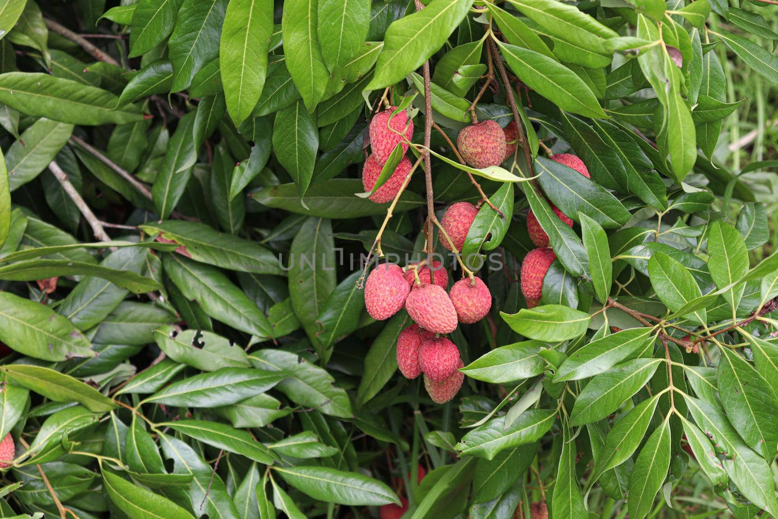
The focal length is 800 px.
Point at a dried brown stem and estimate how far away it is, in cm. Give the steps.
Position in the image: (80, 42)
Edges: (44, 19), (120, 66)
Apparent size = sqrt((120 - 44)^2 + (66 - 19)^2) = 89 px
Physical size: about 7.2 cm
Depth = focal length * physical size / apparent size = 800 * 7.2 / 89 = 64.7 cm
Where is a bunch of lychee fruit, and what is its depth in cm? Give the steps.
Position in the image: (430, 310)
Edges: (430, 397), (449, 207)
Apparent size = sqrt((449 - 430)^2 + (397 - 207)^2) = 191 px
Physical size: about 11.6 cm
Depth = focal length * physical size / apparent size = 800 * 11.6 / 191 = 48.6 cm
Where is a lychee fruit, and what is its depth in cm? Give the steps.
Position in the image: (535, 274)
Edges: (527, 307), (542, 247)
Apparent size = sqrt((542 - 527)^2 + (307 - 247)^2) = 62 px
Physical size: about 3.8 cm
Depth = focal length * physical size / apparent size = 800 * 3.8 / 62 = 49.0 cm
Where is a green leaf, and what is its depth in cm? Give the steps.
Position in the image: (216, 246)
Edges: (142, 225), (283, 272)
Apparent size = sqrt((283 - 142)^2 + (272 - 225)^2) = 149 px
Physical size: about 11.3 cm
Depth = focal length * physical size / apparent size = 800 * 11.3 / 149 = 60.7 cm
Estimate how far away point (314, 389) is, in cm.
59.3
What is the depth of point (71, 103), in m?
0.578
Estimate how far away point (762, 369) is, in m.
0.441
